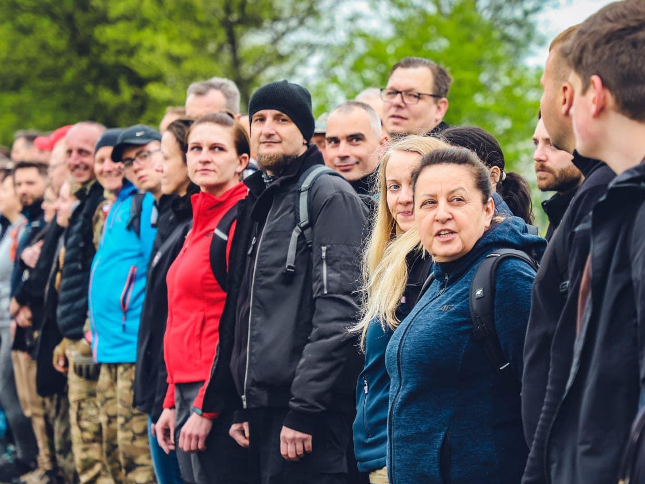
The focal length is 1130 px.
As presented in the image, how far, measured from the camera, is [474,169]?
152 inches

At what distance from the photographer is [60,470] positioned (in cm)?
851

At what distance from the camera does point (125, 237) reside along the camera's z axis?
6.75 meters

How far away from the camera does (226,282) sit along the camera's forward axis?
521cm

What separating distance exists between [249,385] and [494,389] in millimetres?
1470

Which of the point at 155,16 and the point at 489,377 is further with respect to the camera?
the point at 155,16

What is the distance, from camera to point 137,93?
24.3 metres

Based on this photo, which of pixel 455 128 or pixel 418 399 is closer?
pixel 418 399

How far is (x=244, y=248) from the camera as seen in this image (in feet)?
16.5

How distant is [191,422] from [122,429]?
1586mm

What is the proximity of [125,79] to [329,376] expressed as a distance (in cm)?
2084

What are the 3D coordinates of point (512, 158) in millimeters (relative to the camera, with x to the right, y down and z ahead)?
(3121, -1374, 18575)

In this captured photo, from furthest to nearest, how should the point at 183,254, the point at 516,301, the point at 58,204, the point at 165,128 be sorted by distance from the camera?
the point at 58,204
the point at 165,128
the point at 183,254
the point at 516,301

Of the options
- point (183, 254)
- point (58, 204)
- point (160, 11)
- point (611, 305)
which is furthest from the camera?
point (160, 11)

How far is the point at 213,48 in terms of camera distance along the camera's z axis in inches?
914

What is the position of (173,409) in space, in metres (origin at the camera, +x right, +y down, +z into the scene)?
(-0.73, 0.82, 5.54)

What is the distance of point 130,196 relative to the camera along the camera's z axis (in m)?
6.84

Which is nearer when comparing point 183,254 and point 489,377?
point 489,377

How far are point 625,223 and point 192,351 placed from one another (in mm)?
3045

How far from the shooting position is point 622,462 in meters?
2.35

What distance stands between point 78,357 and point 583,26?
5103 mm

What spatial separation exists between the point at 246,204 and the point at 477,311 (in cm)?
190

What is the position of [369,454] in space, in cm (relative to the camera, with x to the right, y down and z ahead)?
(17, 77, 409)
